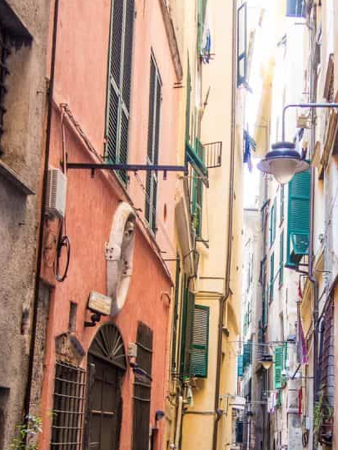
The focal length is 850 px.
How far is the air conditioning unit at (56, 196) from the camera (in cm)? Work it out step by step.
Edge pixels: (58, 168), (54, 217)
Physical size: about 33.7 cm
Size in the image = sqrt((58 - 54)^2 + (217 - 168)^2) = 49 px
Depth = focal length * physical size / size in the image = 850 * 33.7 / 49 = 584.6 cm
